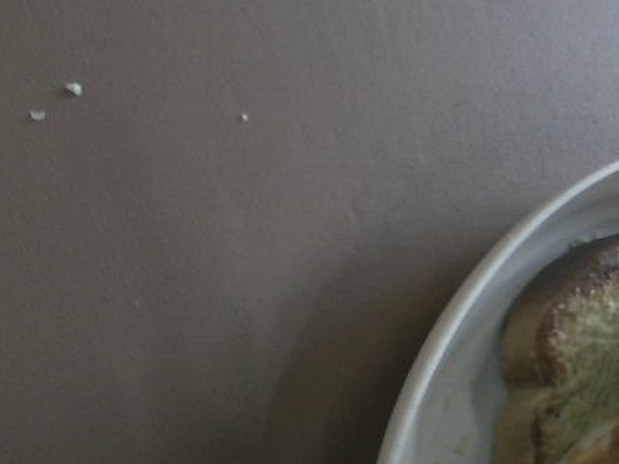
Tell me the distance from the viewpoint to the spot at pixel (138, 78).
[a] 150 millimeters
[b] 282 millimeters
a
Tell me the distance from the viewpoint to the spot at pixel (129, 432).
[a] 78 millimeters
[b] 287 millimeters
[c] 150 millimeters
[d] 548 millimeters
c
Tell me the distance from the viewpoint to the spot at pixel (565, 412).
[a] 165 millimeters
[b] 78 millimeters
a
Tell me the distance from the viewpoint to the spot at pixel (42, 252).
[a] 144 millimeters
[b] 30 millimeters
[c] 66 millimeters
a
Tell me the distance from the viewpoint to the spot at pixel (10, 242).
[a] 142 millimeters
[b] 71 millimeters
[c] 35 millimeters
a
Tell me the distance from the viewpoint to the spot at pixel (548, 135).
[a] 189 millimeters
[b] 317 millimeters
a
